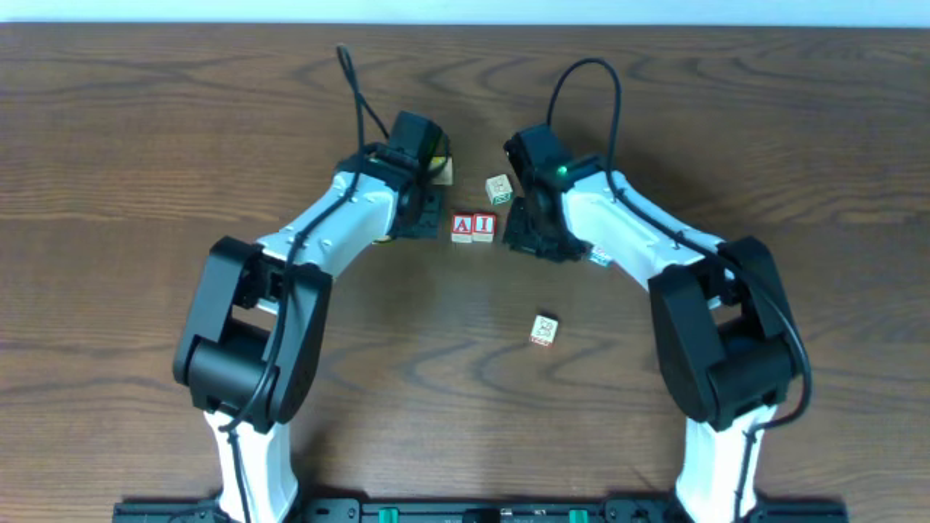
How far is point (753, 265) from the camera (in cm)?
50.0
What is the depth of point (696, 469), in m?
0.63
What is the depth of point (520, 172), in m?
0.77
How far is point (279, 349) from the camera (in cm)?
49.2
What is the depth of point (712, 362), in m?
0.50
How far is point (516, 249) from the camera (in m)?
0.86
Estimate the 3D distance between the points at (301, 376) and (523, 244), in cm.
40.3
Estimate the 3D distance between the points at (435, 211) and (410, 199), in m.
0.17
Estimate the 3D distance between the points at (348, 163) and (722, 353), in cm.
39.7
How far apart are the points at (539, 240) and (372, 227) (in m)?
0.26
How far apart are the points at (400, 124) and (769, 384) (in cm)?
45.6
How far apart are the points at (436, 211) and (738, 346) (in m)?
0.44
